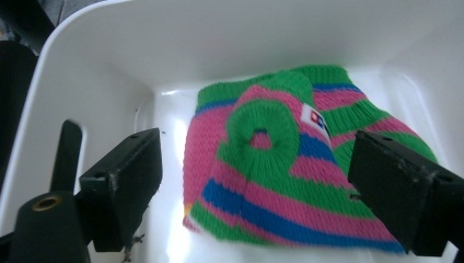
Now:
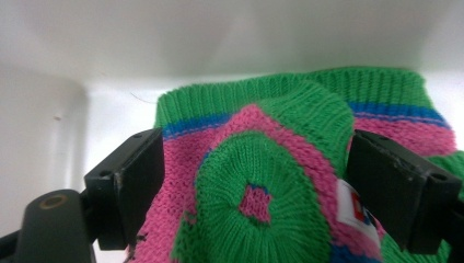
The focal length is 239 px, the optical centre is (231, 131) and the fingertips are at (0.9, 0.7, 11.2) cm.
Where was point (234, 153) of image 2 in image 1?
[246, 110]
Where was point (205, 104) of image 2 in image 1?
[226, 93]
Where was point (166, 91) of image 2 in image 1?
[203, 87]
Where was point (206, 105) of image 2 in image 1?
[226, 93]
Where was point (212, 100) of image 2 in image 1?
[230, 90]
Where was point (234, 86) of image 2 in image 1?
[241, 82]
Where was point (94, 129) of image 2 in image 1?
[158, 115]
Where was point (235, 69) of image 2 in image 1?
[242, 72]
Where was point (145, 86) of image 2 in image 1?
[188, 87]
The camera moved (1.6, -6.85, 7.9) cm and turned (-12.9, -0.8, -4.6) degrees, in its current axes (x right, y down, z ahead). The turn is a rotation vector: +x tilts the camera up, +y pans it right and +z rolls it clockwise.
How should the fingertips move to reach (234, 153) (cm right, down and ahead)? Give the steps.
In image 1: (246, 110)
Lens distortion: small
Corrected for the turn = (246, 110) rotated by (12.9, 0.8, 4.6) degrees = (254, 55)
Shift in y = 55 − 153 = -98 px
Pixels from centre = 55 − 131 = -76 px
Depth = (focal length × move down − pixels from centre × move ahead) ÷ shift = (239 × (-6.85) − (-76) × 7.9) ÷ (-98) = (-1637.15 − (-600.4)) ÷ (-98) = -1036.75 ÷ (-98) = 10.6 cm
Right of the camera = (x − centre x) × depth ÷ focal length = (234 − 231) × 10.6 ÷ 239 = 0.1 cm
Down from the camera = (y − centre y) × depth ÷ focal length = (153 − 131) × 10.6 ÷ 239 = 1.0 cm
Offset = (right, down, depth) − fingertips = (0.1, 1.0, 10.6) − (0.9, 0.7, 11.2) = (-0.8, 0.3, -0.6) cm
Between the fingers? yes
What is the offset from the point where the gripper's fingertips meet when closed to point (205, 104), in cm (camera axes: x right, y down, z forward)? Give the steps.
In image 1: (226, 93)
Lens distortion: small
Corrected for the turn = (226, 93) rotated by (12.9, 0.8, 4.6) degrees = (235, 35)
Shift in y = 35 − 104 = -69 px
Pixels from centre = 35 − 131 = -96 px
Depth = (focal length × move down − pixels from centre × move ahead) ÷ shift = (239 × (-6.85) − (-96) × 7.9) ÷ (-69) = (-1637.15 − (-758.4)) ÷ (-69) = -878.75 ÷ (-69) = 12.7 cm
Right of the camera = (x − centre x) × depth ÷ focal length = (205 − 231) × 12.7 ÷ 239 = -1.4 cm
Down from the camera = (y − centre y) × depth ÷ focal length = (104 − 131) × 12.7 ÷ 239 = -1.4 cm
Offset = (right, down, depth) − fingertips = (-1.4, -1.4, 12.7) − (0.9, 0.7, 11.2) = (-2.3, -2.1, 1.5) cm
Between the fingers? no
